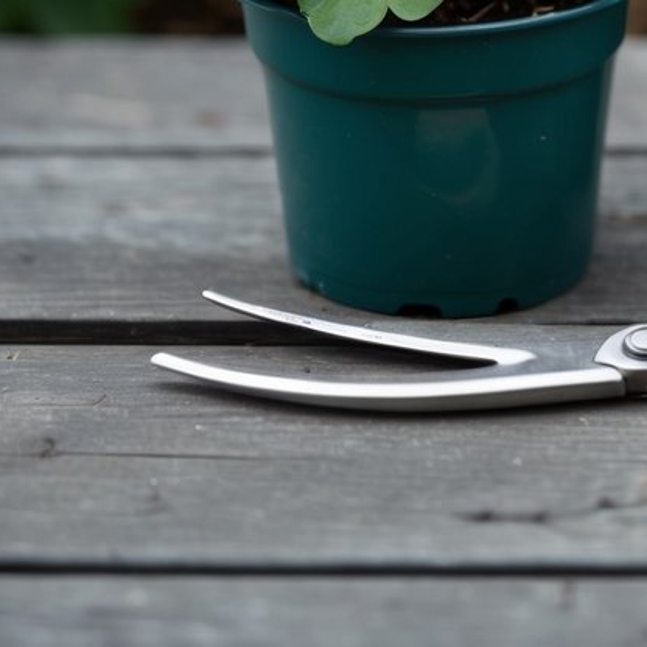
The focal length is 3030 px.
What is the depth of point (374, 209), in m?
0.601
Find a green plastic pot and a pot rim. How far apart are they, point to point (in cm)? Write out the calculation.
Green plastic pot: at (440, 156), depth ≈ 59.6 cm
Pot rim: at (470, 27), depth ≈ 58.0 cm
Difference in the image plane ≈ 2.6 cm
Depth difference = 59.6 - 58.0 = 1.6 cm
Total distance = sqrt(difference in the image plane^2 + depth difference^2) = sqrt(2.6^2 + 1.6^2) = 3.1 cm
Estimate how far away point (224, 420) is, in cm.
56.7
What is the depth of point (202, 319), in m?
0.603
